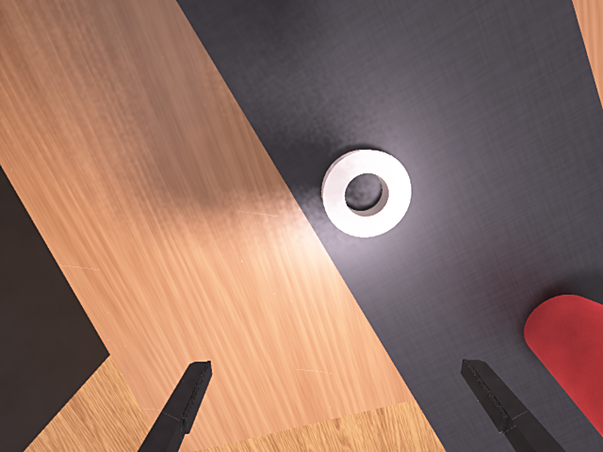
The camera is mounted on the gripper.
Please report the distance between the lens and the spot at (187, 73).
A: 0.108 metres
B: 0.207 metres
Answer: B
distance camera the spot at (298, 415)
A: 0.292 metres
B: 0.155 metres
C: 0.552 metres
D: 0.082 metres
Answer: A
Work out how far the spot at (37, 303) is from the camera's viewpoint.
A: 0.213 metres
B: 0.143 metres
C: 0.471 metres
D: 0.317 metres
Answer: C
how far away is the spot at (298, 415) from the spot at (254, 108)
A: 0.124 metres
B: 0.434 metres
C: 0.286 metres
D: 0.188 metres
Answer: C
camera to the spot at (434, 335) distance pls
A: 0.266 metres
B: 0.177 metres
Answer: A
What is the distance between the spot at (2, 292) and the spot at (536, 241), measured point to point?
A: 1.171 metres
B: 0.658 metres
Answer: B
